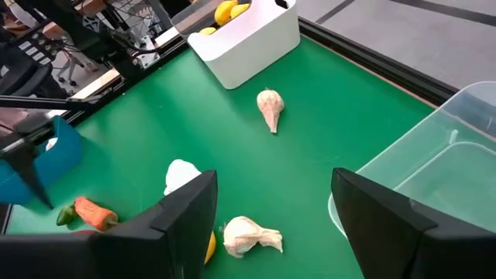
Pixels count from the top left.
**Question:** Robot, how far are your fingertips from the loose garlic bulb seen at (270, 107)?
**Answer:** 28.9 centimetres

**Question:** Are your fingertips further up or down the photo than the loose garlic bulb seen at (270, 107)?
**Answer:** down

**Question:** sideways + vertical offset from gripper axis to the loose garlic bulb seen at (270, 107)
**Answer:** right 2.5 centimetres / down 3.7 centimetres

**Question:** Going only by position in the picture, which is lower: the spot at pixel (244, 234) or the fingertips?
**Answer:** the spot at pixel (244, 234)

